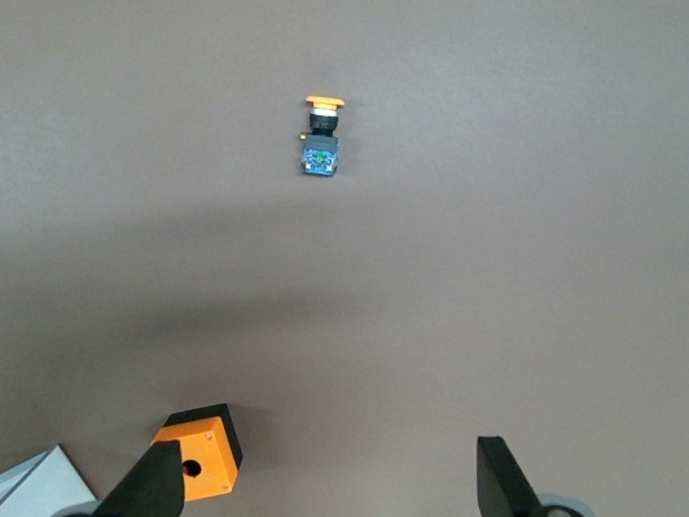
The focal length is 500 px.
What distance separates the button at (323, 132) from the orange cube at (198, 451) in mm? 363
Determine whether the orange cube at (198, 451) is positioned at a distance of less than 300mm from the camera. no
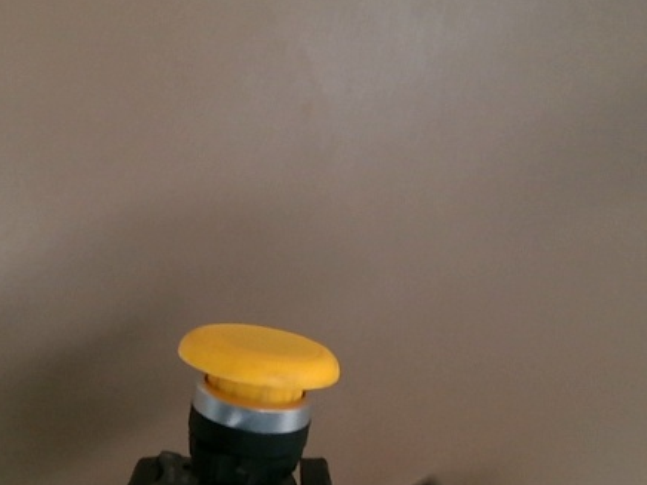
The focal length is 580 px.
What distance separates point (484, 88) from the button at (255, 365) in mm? 354
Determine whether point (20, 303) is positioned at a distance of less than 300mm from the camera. no
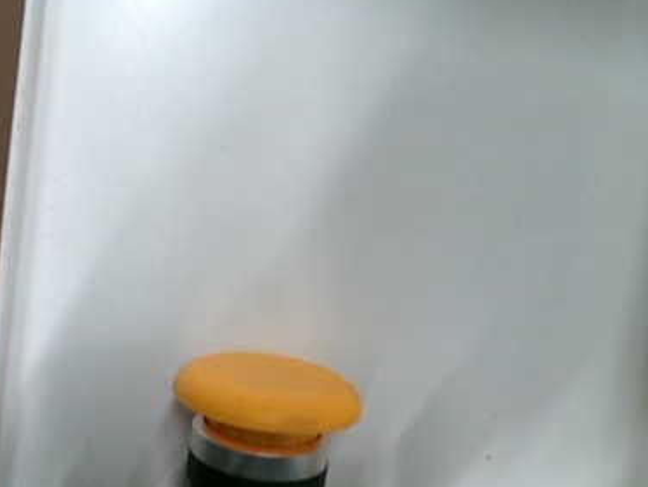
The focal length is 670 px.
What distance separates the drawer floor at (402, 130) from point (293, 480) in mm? 85
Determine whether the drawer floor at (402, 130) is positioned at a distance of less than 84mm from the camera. no
